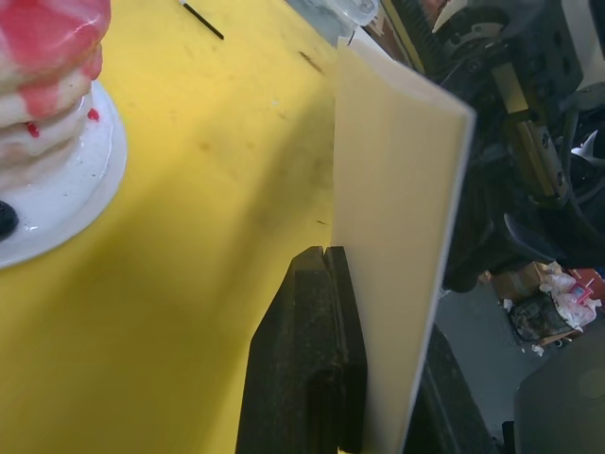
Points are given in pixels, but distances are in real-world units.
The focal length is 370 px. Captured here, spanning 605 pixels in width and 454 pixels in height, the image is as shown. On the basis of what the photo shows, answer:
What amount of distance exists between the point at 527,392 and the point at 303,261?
240 mm

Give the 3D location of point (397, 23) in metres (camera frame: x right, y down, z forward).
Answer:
(0.036, -0.075, 0.141)

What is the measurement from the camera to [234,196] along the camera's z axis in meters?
0.197

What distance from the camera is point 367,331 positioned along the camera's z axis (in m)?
0.060

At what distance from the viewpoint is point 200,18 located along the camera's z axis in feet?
0.870

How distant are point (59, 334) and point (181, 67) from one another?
17.0 cm

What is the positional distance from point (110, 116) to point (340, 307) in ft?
0.445

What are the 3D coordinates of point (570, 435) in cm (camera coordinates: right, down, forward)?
(14.7, 11.8, 20.2)

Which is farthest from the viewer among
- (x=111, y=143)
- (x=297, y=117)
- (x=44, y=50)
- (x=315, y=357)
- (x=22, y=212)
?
(x=297, y=117)

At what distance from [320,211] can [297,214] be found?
0.068 feet

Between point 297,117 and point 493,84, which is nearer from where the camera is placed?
point 493,84

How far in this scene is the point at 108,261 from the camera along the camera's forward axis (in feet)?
0.454

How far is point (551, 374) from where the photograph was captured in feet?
0.766

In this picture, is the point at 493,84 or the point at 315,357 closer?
the point at 315,357

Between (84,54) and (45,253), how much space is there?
66mm

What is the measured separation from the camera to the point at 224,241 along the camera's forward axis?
17.7 centimetres

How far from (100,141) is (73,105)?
0.030 m

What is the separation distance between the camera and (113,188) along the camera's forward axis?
138 mm

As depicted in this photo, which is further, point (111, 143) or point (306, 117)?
point (306, 117)

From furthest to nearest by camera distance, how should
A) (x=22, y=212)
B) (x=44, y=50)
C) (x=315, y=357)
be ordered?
(x=22, y=212), (x=44, y=50), (x=315, y=357)

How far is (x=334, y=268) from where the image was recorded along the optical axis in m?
0.074

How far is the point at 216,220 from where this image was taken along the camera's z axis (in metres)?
0.181

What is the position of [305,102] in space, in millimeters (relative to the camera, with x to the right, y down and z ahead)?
(3, -95, 299)
